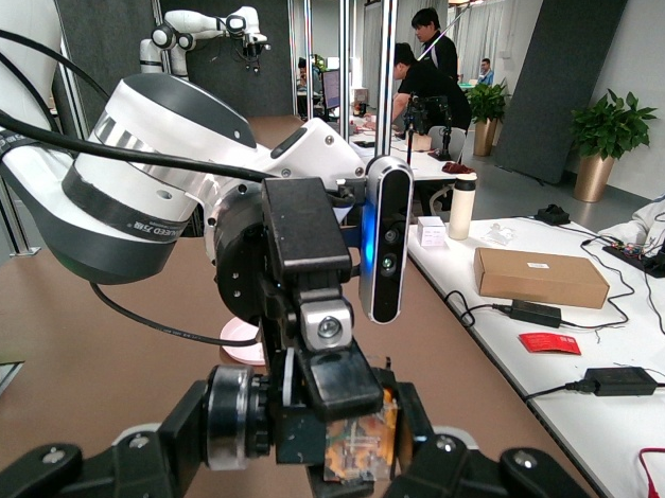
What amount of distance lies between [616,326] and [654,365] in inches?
5.03

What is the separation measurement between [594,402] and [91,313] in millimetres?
1073

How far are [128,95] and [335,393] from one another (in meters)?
0.224

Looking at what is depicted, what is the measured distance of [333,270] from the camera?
0.173 metres

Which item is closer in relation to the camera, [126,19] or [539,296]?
[539,296]

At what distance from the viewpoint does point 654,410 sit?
2.282 ft

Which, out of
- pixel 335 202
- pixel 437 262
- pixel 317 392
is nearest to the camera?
pixel 317 392

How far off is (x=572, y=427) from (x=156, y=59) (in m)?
2.389

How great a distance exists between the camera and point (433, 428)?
12.2 cm

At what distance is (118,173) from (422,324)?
0.778 meters

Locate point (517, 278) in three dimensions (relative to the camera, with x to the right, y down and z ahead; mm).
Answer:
(452, 72, 998)

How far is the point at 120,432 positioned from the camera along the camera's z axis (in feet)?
2.172

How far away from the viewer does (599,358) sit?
82.0cm

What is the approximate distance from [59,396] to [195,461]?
77.1cm

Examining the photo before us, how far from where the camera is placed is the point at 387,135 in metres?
1.310

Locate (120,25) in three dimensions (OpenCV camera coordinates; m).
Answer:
(-1.139, -1.199, 2.196)

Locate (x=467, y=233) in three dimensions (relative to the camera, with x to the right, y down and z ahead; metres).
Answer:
(0.443, -0.050, 1.345)

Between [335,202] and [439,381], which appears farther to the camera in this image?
[439,381]

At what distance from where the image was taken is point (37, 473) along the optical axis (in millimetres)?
98

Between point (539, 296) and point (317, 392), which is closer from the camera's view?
point (317, 392)

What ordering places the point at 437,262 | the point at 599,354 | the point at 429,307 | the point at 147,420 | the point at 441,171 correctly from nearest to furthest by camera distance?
the point at 147,420 → the point at 599,354 → the point at 429,307 → the point at 437,262 → the point at 441,171

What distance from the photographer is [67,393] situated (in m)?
0.739

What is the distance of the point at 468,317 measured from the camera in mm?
952
